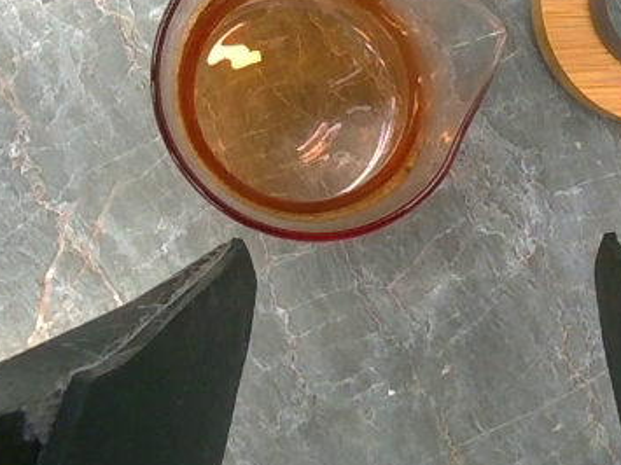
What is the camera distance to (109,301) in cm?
29.9

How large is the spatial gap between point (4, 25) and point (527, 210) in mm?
211

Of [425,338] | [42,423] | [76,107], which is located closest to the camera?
[42,423]

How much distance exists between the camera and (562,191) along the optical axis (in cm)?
30.8

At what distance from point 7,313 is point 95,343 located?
8.40 inches

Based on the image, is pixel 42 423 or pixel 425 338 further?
pixel 425 338

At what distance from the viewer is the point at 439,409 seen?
31.4cm

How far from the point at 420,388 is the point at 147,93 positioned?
15.8 centimetres

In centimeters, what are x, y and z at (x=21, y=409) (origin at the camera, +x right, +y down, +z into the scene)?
(-2.6, 1.6, 7.6)

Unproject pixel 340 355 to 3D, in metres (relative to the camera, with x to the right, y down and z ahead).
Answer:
(0.013, 0.049, 0.308)

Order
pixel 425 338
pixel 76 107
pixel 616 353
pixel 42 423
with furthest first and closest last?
pixel 425 338
pixel 76 107
pixel 616 353
pixel 42 423

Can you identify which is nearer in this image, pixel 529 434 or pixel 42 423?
pixel 42 423

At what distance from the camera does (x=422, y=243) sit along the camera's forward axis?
306mm

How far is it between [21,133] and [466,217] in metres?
0.170

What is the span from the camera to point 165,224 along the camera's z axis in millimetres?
297

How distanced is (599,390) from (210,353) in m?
0.244

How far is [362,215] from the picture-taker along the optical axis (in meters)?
0.167

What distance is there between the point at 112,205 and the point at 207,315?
18.2 centimetres

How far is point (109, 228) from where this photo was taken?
29.6 cm

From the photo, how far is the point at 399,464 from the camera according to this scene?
0.315 meters

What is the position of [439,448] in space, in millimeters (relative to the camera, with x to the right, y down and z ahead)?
(55, 89, 316)

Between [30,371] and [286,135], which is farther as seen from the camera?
[286,135]

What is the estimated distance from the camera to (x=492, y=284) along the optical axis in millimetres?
310
